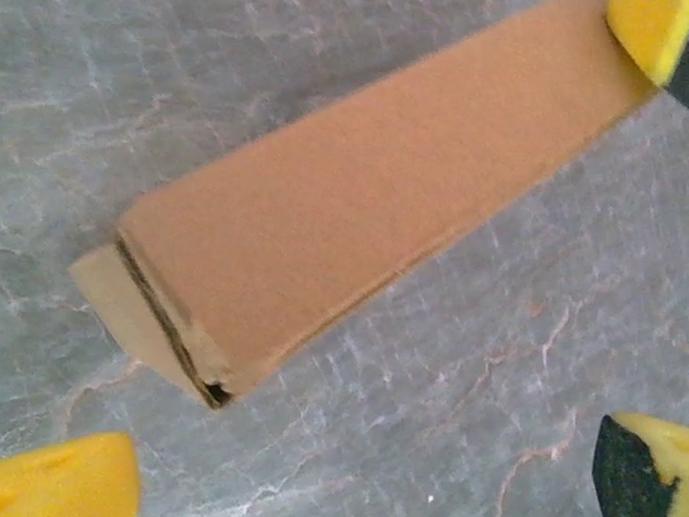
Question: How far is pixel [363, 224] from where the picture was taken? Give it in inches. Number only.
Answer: 5.1

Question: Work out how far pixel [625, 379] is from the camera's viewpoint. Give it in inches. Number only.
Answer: 16.0

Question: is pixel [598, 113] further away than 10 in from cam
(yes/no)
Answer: no

